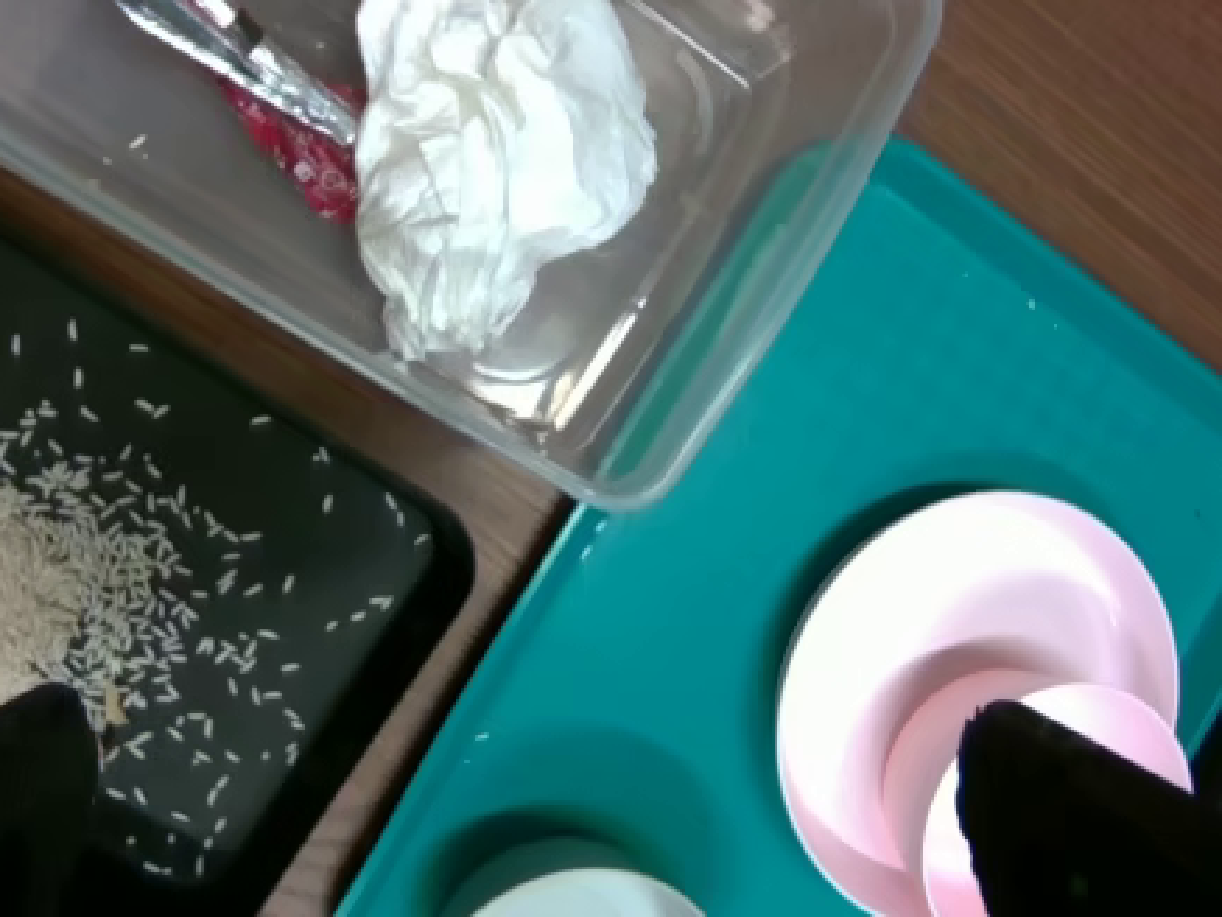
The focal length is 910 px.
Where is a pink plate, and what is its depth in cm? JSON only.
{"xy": [996, 582], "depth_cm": 38.5}
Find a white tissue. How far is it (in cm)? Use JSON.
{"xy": [507, 163], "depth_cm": 29.6}
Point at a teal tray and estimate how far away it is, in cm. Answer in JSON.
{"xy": [960, 373], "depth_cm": 38.4}
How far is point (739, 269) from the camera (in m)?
0.34
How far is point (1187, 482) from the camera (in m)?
0.41
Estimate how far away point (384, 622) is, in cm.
34.4
